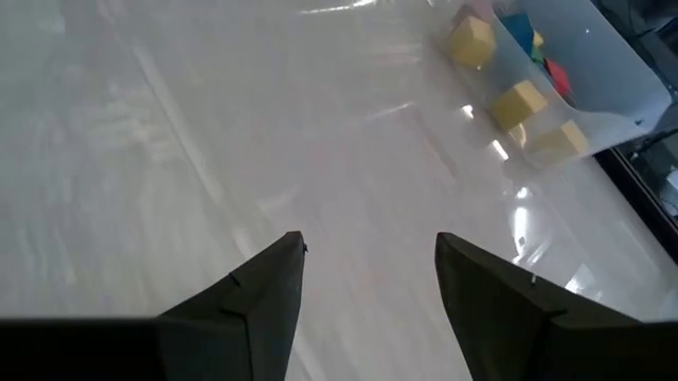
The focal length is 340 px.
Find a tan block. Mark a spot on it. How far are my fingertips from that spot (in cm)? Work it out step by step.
Where the fingertips would meet: at (371, 247), depth: about 10.9 cm
Tan block: at (471, 43), depth: about 31.6 cm
Forward = object depth - fingertip depth = 31.6 - 10.9 = 20.7 cm
Right of the fingertips: about 11.4 cm
Down from the fingertips: about -15.3 cm
Total distance = sqrt(forward^2 + right^2 + down^2) = sqrt(20.7^2 + 11.4^2 + (-15.3)^2) = 28.2 cm
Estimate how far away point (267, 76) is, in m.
0.23
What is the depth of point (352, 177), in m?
0.23
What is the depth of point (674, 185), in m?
2.40
